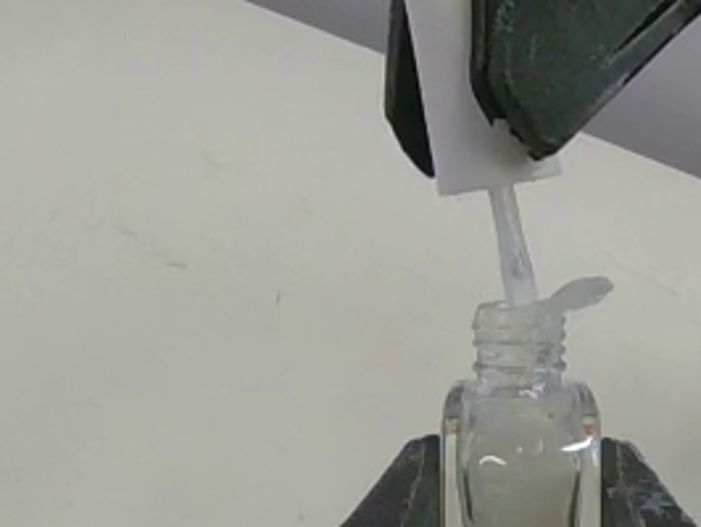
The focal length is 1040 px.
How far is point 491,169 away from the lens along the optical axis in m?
0.132

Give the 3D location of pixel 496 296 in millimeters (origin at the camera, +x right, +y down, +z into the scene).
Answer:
(99, 22, 691)

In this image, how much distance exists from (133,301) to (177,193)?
10.1 cm

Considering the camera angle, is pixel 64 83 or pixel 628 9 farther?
pixel 64 83

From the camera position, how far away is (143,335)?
25.32 inches

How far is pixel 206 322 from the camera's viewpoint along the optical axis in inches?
25.76

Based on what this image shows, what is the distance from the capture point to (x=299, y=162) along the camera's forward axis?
2.517 feet

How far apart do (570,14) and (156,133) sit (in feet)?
2.205

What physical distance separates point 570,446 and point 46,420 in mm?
512

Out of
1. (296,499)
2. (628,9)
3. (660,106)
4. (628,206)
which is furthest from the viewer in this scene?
(660,106)

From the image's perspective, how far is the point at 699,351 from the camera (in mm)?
672

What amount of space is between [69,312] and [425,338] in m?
0.213

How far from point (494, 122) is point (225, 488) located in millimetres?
473

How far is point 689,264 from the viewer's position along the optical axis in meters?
0.732

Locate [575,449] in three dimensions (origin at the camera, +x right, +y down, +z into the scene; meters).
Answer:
(0.028, 0.023, 0.124)

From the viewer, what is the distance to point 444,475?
0.129 m

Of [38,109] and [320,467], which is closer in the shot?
[320,467]

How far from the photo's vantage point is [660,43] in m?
0.132

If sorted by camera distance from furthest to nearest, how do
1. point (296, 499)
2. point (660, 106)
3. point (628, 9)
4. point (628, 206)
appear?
point (660, 106) > point (628, 206) > point (296, 499) > point (628, 9)

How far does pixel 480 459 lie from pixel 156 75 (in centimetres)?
73.3

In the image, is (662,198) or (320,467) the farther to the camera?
(662,198)

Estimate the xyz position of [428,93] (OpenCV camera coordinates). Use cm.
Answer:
(1.0, -2.1, 13.4)

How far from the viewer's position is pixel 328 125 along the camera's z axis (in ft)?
2.626
